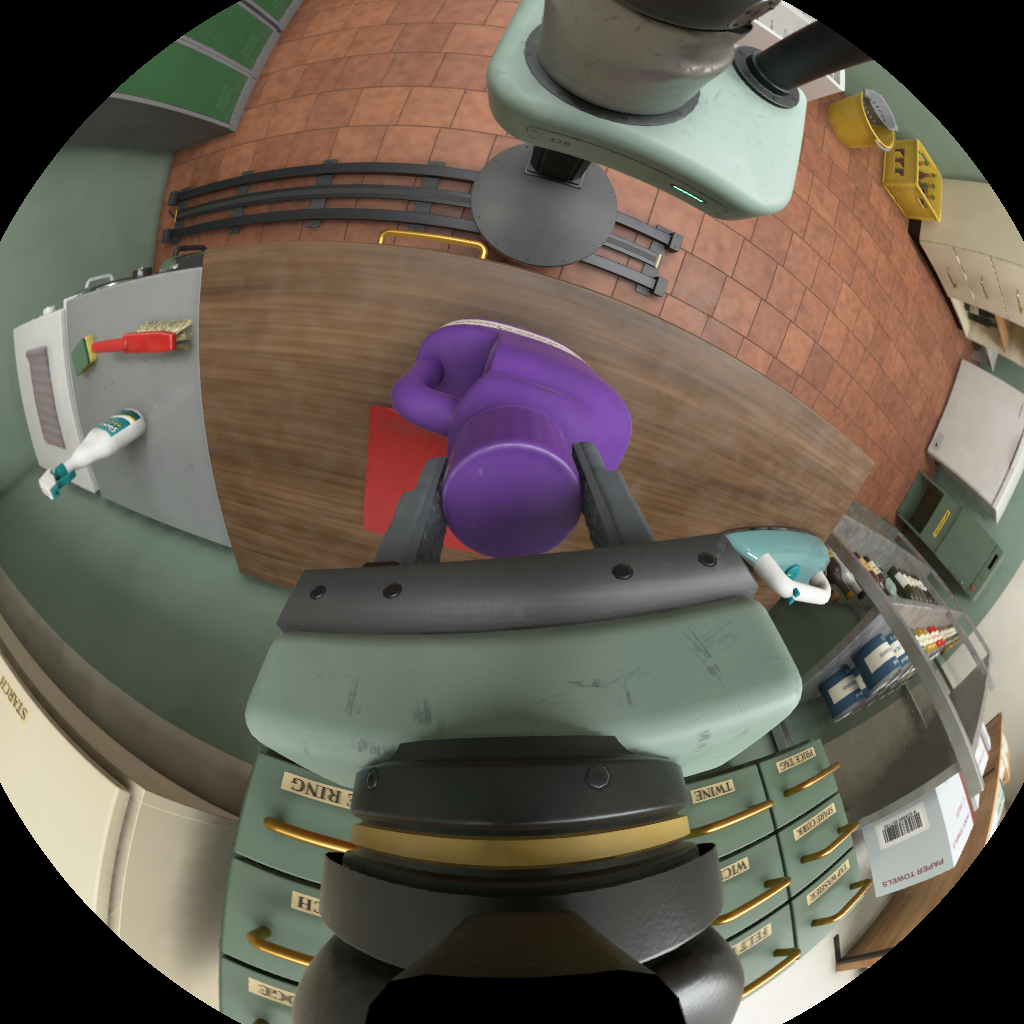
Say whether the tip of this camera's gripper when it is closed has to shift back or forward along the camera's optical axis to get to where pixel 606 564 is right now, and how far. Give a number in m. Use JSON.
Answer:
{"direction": "back", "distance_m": 0.089}

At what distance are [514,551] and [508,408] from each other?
0.204 ft

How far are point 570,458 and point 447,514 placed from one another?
53 mm

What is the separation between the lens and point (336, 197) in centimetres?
76.4

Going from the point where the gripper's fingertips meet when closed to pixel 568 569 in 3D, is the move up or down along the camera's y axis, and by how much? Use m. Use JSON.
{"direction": "down", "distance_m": 0.033}

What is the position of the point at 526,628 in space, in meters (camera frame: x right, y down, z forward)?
(0.003, 0.022, 0.064)

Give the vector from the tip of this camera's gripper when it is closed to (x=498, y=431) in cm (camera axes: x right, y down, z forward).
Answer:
(-0.5, -0.9, -3.5)

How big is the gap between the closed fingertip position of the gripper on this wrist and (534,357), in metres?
0.073

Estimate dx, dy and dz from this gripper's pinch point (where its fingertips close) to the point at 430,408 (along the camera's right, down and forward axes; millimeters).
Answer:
(-44, -35, 18)

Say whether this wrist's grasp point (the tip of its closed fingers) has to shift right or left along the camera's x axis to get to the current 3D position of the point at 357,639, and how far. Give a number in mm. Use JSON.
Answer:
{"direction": "left", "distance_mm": 31}

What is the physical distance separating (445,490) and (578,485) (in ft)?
0.165

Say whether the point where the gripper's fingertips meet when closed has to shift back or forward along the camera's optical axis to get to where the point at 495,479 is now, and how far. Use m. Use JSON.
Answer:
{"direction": "back", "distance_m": 0.035}

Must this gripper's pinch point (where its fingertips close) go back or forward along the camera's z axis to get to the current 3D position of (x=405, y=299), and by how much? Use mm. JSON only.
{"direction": "forward", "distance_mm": 160}

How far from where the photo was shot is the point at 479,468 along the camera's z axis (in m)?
0.125

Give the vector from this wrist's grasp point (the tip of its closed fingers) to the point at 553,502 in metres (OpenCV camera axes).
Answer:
(0.016, 0.017, -0.028)

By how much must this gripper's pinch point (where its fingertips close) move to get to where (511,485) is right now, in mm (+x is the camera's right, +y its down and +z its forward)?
(0, 11, -33)

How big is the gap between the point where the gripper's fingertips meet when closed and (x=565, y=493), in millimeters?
40

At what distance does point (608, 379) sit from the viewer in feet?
1.249

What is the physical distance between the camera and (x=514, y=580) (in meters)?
0.073

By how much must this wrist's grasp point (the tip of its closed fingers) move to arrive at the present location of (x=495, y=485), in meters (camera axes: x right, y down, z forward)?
(-0.006, 0.011, -0.033)
